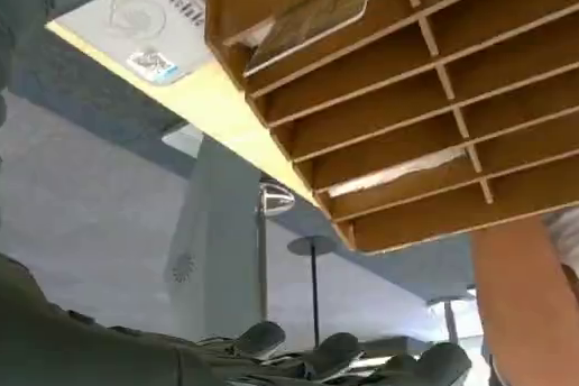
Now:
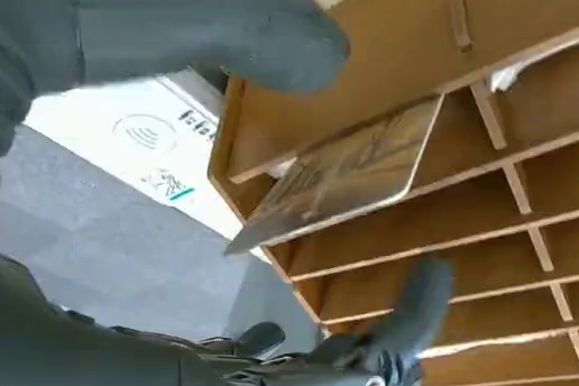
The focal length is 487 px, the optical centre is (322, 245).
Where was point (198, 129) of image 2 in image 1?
[184, 11]
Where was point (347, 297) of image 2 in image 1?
[311, 135]
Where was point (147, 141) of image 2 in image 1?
[141, 23]
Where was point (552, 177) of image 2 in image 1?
[451, 29]
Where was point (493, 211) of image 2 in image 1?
[413, 56]
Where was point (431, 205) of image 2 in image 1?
[370, 58]
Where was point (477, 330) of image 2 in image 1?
[406, 153]
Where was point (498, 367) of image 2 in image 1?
[421, 184]
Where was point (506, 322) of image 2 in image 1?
[425, 145]
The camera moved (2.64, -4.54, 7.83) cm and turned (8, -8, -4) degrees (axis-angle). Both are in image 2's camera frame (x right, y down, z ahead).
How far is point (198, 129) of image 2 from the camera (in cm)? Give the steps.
In image 1: (184, 11)
Lens distortion: small
Corrected for the turn = (184, 11) rotated by (-8, 8, 4) degrees = (273, 89)
Parallax in x = 273 − 198 = 75 px
Pixels from centre = 273 − 322 = -49 px
Depth = (focal length × move right − pixels from centre × move ahead) ÷ parallax = (487 × 2.64 − (-49) × 7.83) ÷ 75 = (1285.68 − (-383.67)) ÷ 75 = 1669.35 ÷ 75 = 22.3 cm
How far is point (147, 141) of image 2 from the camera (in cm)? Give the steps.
In image 1: (141, 23)
Lens distortion: small
Corrected for the turn = (141, 23) rotated by (-8, 8, 4) degrees = (234, 99)
Parallax in x = 234 − 147 = 87 px
Pixels from centre = 234 − 322 = -88 px
Depth = (focal length × move right − pixels from centre × move ahead) ÷ parallax = (487 × 2.64 − (-88) × 7.83) ÷ 87 = (1285.68 − (-689.04)) ÷ 87 = 1974.72 ÷ 87 = 22.7 cm
